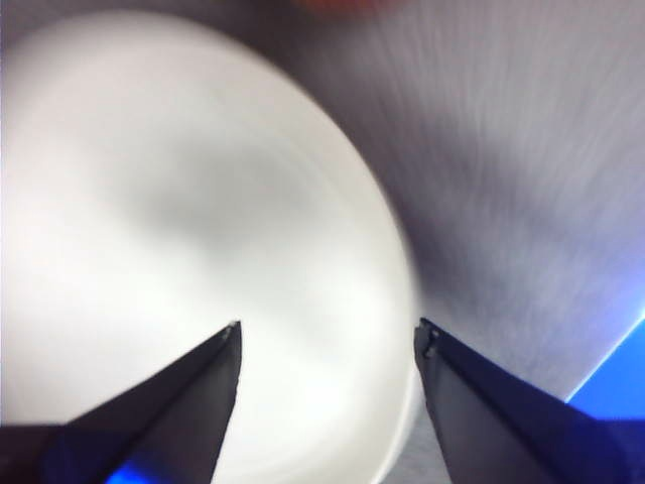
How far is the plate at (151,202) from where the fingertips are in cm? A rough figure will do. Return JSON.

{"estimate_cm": 12}

